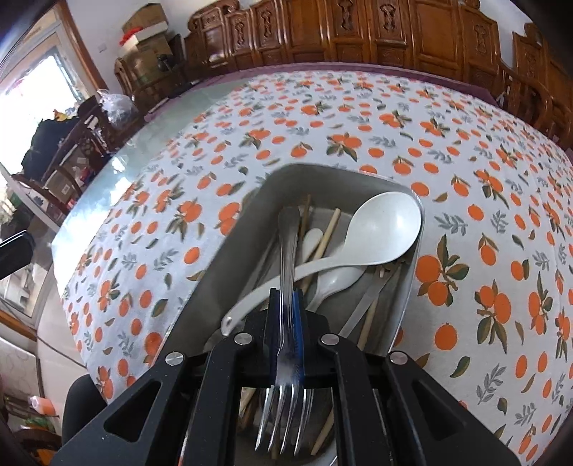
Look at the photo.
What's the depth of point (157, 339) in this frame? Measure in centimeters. 17.7cm
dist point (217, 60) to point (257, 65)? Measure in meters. 0.374m
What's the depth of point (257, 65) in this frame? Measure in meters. 1.085m
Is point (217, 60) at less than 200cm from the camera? Yes
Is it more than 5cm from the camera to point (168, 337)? Yes
